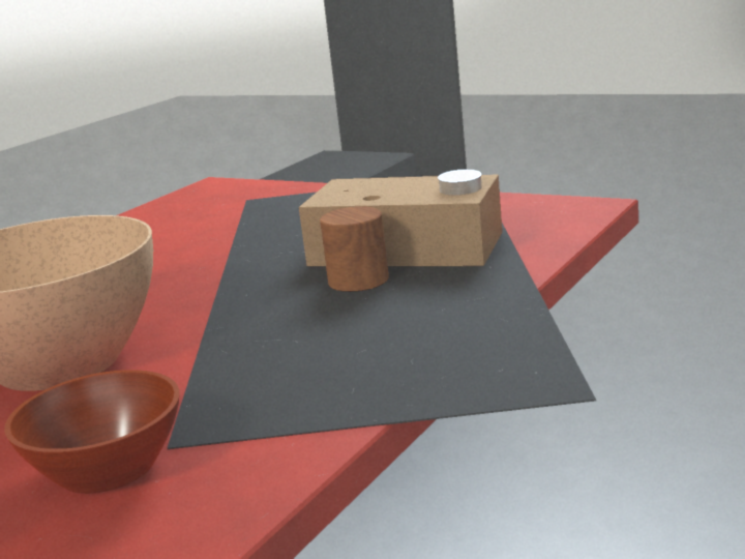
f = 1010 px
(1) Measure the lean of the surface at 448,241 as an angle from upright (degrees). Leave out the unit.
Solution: 0
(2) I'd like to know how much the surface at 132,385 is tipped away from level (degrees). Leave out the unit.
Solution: 69
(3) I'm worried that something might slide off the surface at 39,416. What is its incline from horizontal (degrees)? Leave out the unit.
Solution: 66
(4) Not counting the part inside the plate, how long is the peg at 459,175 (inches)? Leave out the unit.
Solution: 0.5
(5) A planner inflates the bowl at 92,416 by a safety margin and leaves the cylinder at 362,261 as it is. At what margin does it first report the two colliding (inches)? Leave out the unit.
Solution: 10.0
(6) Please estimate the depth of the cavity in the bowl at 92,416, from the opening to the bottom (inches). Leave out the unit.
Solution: 1.6
